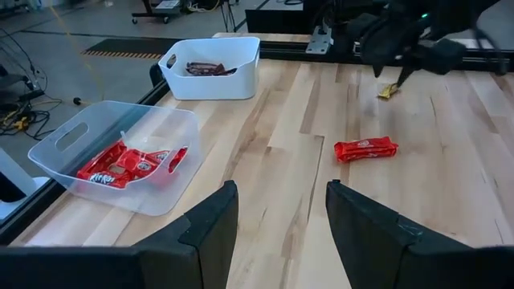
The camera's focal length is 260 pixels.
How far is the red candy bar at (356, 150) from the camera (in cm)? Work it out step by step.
True size ≈ 9.6 cm
Edges: (334, 153), (397, 145)
Apparent size = √((397 − 334)² + (153 − 145)²) = 64 px
Depth = focal length × true size / apparent size = 260 × 9.6 / 64 = 39.0 cm
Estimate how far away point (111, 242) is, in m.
0.321
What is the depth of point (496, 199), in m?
0.321
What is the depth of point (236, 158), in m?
0.413
